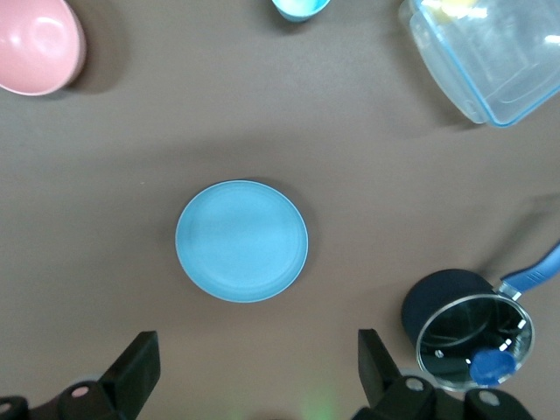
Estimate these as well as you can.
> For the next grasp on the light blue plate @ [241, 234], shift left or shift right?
left
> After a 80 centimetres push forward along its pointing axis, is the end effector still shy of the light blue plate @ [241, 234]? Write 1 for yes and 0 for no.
0
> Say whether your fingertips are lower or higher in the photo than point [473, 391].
higher
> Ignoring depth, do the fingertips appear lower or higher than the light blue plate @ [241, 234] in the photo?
lower
